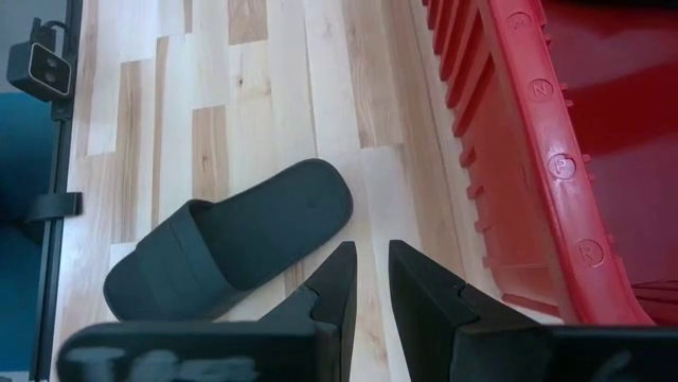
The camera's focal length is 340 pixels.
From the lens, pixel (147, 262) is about 287 mm away.
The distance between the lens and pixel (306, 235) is 304 mm.
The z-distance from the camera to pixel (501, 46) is 145 mm.
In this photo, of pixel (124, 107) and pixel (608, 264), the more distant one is pixel (124, 107).
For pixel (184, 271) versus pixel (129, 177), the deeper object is pixel (129, 177).
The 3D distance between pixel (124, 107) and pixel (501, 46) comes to 395 mm.
